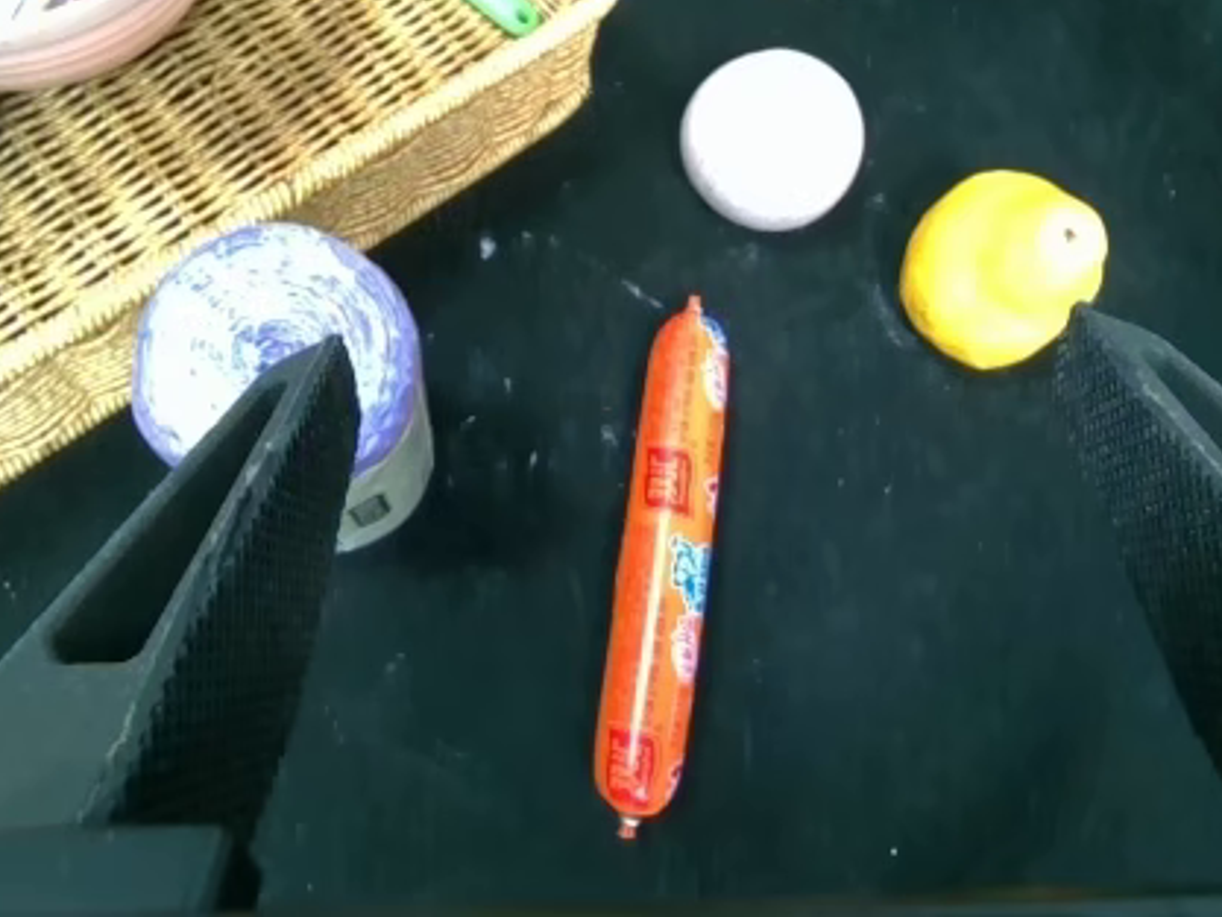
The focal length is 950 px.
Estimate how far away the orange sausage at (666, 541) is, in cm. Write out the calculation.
Real span ≈ 18.0 cm
Edges: (630, 839), (697, 295)
Span in pixels = √((697 - 630)² + (839 - 295)²) = 548 px
Distance = focal length × real span / span in pixels = 950 × 18.0 / 548 = 31.2 cm
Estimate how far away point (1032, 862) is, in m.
0.325
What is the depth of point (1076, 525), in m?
0.366
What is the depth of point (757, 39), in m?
0.398
